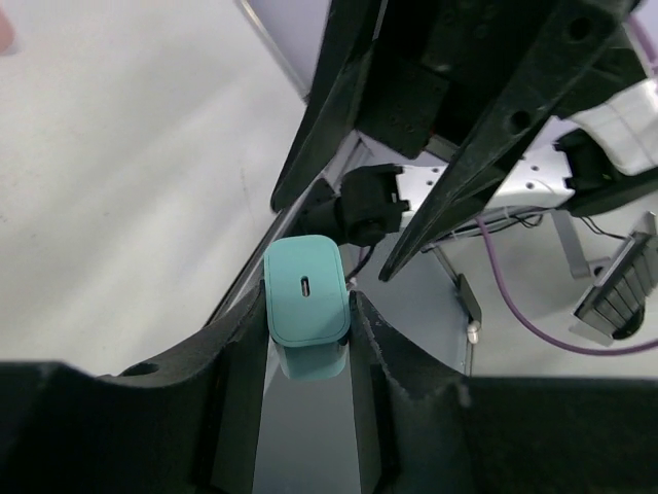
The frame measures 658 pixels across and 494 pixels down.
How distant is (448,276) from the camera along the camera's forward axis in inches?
37.08

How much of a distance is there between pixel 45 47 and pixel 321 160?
330 millimetres

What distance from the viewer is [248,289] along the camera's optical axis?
460mm

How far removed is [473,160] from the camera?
0.507 ft

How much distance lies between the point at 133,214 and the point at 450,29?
0.323 metres

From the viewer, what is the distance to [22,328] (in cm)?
28.6

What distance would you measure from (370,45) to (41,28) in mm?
353

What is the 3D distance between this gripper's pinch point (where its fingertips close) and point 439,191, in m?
0.065

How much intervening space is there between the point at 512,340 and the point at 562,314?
0.534 feet

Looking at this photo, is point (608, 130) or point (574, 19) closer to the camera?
point (574, 19)

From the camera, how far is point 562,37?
0.439ft

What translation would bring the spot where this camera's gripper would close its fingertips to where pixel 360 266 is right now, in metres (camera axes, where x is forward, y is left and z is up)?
(0.454, -0.055, -0.007)

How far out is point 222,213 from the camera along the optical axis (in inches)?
18.21

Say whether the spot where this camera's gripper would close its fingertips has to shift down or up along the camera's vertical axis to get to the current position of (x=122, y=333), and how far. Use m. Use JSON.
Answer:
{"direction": "down", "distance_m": 0.054}

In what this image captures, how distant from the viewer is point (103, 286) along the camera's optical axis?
0.338m

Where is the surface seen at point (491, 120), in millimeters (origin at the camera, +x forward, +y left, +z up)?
(150, -61, 48)

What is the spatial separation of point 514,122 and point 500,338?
107.4 centimetres

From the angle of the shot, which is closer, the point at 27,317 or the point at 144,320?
the point at 27,317

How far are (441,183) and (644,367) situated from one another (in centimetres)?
121.1

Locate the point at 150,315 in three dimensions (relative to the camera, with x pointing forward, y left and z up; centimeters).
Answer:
(36.3, 16.0, -6.0)

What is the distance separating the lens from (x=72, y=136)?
0.352 m

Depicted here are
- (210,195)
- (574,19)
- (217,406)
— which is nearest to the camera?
(217,406)

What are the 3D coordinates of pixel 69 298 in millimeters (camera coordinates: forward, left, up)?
(316, 205, -39)

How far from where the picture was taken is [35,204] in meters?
0.315

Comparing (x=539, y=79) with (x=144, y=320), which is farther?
(x=144, y=320)

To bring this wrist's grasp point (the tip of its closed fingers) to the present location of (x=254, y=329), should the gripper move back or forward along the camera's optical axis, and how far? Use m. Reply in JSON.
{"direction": "back", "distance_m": 0.036}

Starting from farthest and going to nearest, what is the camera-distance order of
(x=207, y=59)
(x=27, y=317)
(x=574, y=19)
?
(x=207, y=59) → (x=27, y=317) → (x=574, y=19)
